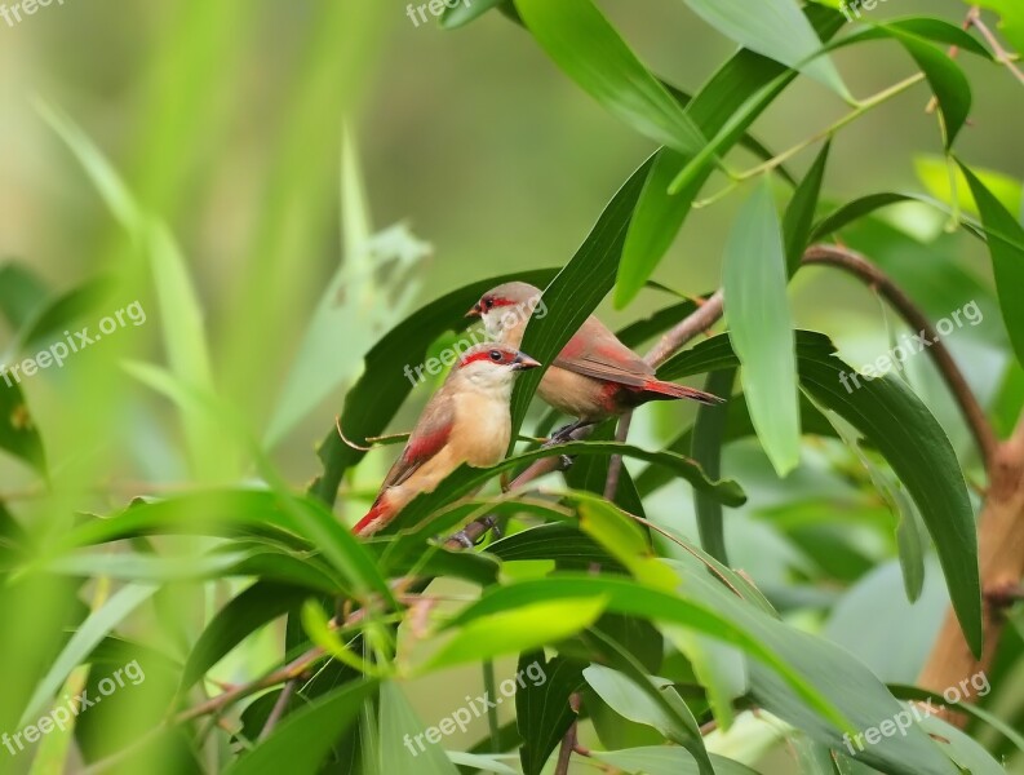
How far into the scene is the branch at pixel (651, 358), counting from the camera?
About 86.1 cm.
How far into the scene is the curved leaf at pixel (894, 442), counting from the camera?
About 78.1 cm.
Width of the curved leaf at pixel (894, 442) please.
Just about 2.6 cm.
